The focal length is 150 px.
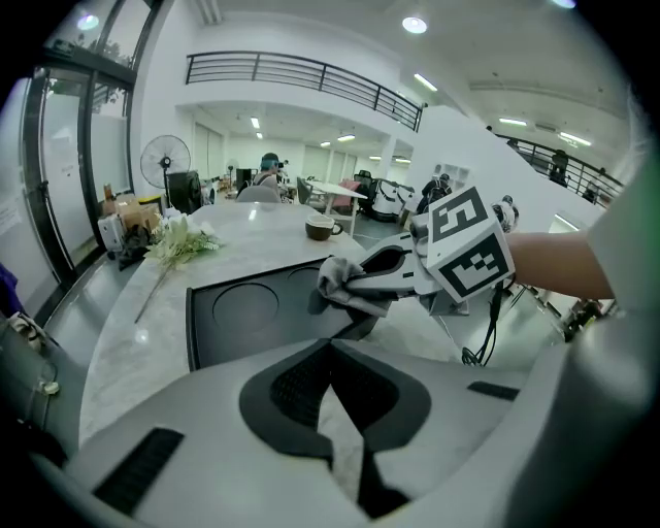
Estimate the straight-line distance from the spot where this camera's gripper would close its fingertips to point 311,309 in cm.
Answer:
9.5

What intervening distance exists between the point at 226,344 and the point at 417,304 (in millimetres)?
385

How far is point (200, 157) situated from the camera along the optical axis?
10.074 ft

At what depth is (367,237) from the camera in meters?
2.69

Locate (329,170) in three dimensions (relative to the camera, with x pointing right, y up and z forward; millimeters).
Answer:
(55, 3087, 4713)

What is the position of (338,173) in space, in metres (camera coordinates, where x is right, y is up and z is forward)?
(0.364, 3.012, 4.779)

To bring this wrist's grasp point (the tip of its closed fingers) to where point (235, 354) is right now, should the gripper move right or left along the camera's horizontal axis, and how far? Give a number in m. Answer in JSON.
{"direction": "left", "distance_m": 0.099}

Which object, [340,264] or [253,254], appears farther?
[253,254]

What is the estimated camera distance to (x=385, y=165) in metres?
3.59

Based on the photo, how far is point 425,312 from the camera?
0.33 metres

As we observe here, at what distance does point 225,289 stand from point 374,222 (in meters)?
3.79

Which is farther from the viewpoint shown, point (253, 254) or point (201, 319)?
point (253, 254)

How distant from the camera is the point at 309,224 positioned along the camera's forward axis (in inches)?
20.34

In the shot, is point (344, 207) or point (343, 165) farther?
point (343, 165)

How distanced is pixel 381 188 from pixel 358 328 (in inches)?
152.18

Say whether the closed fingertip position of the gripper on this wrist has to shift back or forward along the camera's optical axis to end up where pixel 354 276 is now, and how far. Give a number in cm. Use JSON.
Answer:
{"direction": "forward", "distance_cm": 10.5}

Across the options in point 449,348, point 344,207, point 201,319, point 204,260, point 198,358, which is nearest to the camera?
point 198,358

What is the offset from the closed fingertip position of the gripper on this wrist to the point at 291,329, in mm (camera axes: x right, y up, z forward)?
(-50, -22, 59)

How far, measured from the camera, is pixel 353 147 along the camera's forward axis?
14.275 feet

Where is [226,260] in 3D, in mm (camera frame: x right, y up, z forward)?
(-258, 9, 357)

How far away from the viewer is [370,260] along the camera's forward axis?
0.723 feet

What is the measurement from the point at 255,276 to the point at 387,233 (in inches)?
128.25

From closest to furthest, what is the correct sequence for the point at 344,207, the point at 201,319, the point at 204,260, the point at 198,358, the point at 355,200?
1. the point at 198,358
2. the point at 201,319
3. the point at 204,260
4. the point at 355,200
5. the point at 344,207

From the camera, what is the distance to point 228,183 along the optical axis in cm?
455.6

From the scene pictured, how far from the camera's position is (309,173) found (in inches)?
190.25

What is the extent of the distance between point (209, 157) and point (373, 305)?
19.357ft

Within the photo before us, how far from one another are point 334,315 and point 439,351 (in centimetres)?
23.3
